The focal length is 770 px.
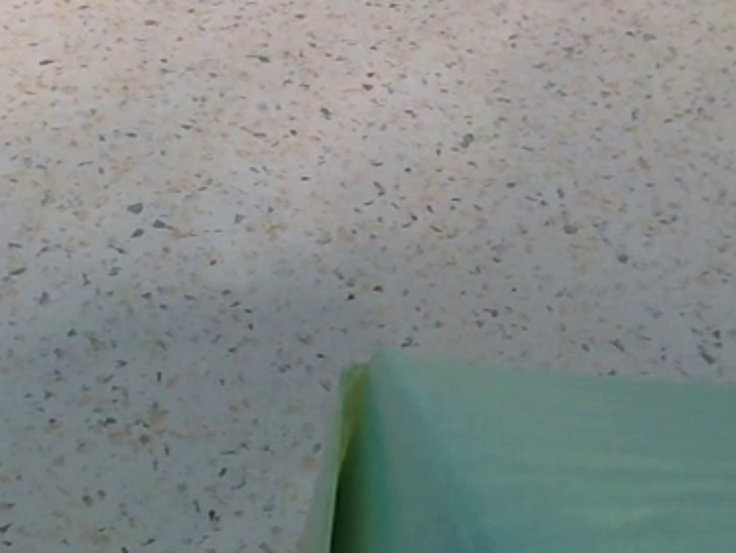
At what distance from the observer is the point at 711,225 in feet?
0.829

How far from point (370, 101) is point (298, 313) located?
0.089 meters

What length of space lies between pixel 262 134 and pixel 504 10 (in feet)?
0.387

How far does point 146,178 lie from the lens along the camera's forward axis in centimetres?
22.3

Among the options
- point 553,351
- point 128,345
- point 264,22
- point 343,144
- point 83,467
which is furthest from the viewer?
point 264,22

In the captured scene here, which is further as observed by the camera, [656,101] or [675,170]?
[656,101]

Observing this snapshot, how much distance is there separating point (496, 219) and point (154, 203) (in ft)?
0.335

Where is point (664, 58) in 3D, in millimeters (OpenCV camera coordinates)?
(110, -81, 301)

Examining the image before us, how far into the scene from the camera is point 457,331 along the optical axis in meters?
0.211

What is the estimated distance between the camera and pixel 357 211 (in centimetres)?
23.0

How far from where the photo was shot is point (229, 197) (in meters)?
0.224

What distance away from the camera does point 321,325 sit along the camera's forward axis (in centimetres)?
20.4

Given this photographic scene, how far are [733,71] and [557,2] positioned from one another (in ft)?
0.229

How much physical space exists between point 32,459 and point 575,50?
235mm

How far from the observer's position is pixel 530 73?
0.282m

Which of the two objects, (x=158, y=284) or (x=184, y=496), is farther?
(x=158, y=284)

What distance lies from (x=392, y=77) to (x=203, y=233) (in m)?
0.094

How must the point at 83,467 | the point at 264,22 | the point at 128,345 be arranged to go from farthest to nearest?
the point at 264,22
the point at 128,345
the point at 83,467

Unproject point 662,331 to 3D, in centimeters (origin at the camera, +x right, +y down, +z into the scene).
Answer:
(8.2, 1.6, 22.4)

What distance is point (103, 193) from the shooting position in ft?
0.711

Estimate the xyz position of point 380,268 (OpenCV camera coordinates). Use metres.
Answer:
(0.003, -0.002, 0.219)

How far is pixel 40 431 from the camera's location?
0.565 feet

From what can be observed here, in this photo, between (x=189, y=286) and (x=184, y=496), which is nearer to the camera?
(x=184, y=496)
